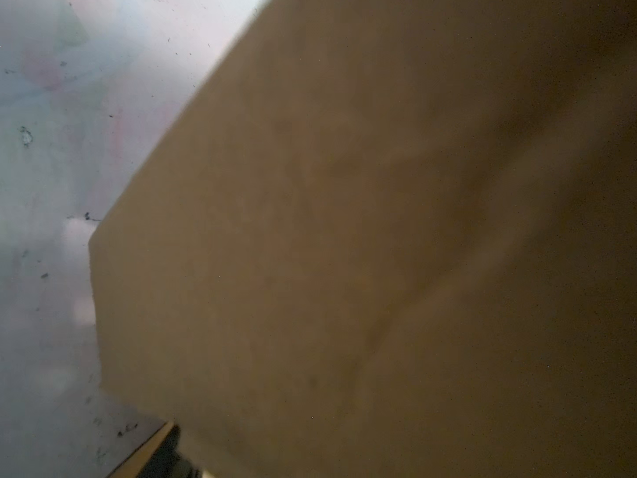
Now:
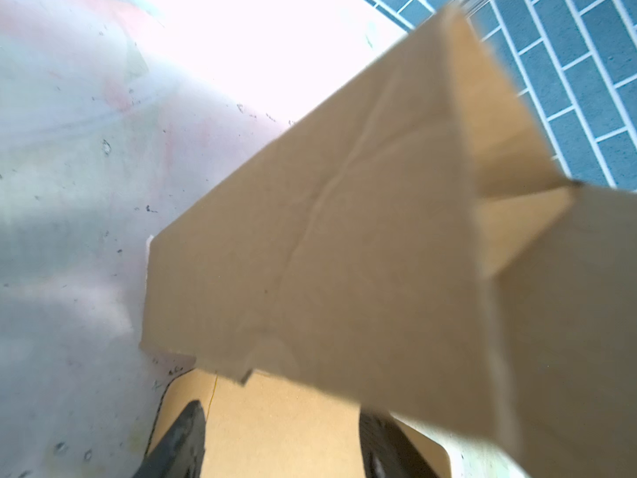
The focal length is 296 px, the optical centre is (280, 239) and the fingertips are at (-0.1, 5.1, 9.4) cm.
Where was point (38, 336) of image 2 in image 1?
out of view
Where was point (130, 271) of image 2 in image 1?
[61, 302]
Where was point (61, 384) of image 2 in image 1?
out of view
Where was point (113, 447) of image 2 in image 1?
out of view
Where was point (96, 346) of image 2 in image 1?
[7, 415]
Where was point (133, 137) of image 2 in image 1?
[66, 124]
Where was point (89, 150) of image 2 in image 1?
out of view
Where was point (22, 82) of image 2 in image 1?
out of view
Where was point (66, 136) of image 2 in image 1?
out of view
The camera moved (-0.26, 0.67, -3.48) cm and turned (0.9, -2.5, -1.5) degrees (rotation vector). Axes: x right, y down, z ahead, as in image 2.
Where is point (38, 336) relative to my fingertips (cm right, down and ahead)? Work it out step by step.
Same point in image 1: out of view, so can't triangulate
Estimated depth ≈ 12.1 cm
Right of the camera ≈ -9.9 cm
Down from the camera ≈ 3.6 cm
Offset = (right, down, depth) - fingertips = (-9.9, 3.6, 12.1) - (-0.1, 5.1, 9.4) = (-9.8, -1.5, 2.7) cm
Between the fingers? no
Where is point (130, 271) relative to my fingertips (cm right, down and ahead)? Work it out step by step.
Same point in image 1: (61, 302)
Lens distortion: small
Corrected for the turn = (61, 302) rotated by (-0.9, 2.5, 1.5) degrees = (78, 299)
Disparity in x = 78 - 130 = -52 px
Pixels from centre = 78 - 280 = -202 px
Depth = (focal length · move right - pixels from centre · move ahead) / disparity = (296 · (-0.26) - (-202) · (-3.48)) / (-52) = (-76.96 - 702.96) / (-52) = -779.92 / (-52) = 15.0 cm
Right of the camera = (x - centre x) · depth / focal length = (130 - 280) · 15.0 / 296 = -7.6 cm
Down from the camera = (y - centre y) · depth / focal length = (271 - 239) · 15.0 / 296 = 1.6 cm
Offset = (right, down, depth) - fingertips = (-7.6, 1.6, 15.0) - (-0.1, 5.1, 9.4) = (-7.5, -3.5, 5.6) cm
Between the fingers? no
